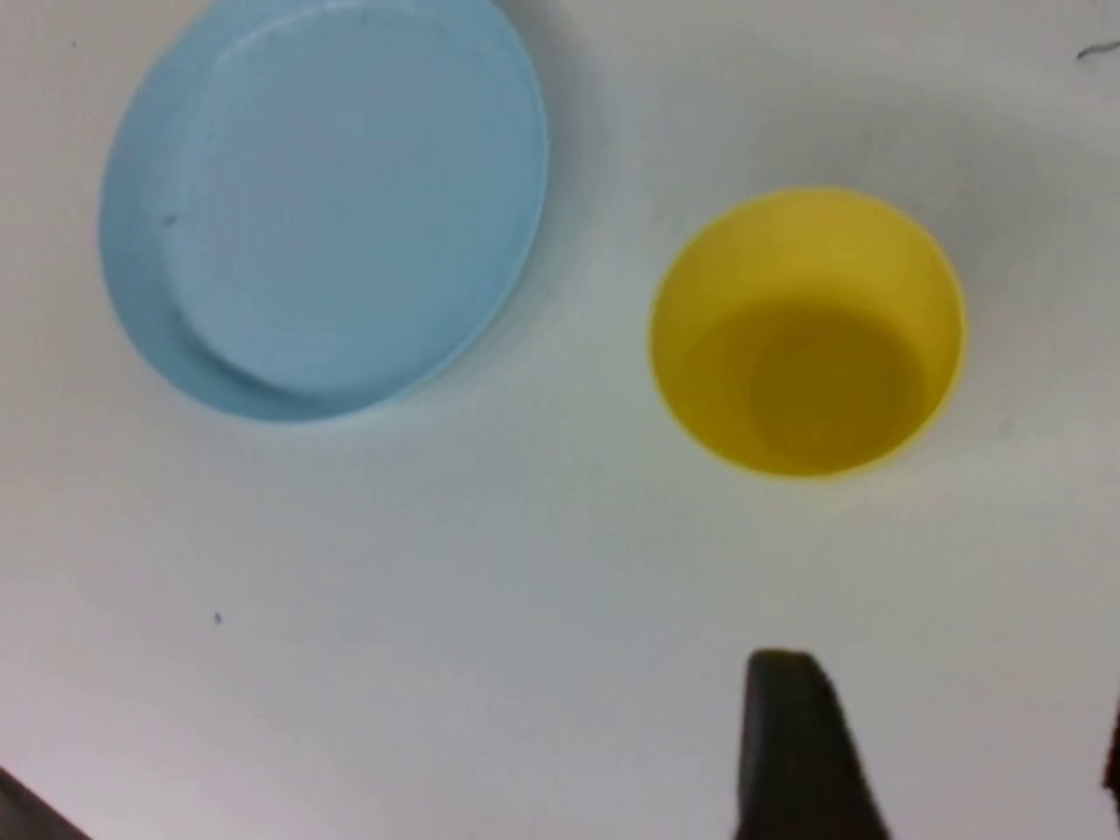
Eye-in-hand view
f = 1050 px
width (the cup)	0.09 meters
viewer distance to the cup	0.35 meters
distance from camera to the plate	0.42 meters
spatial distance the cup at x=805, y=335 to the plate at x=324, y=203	0.20 meters
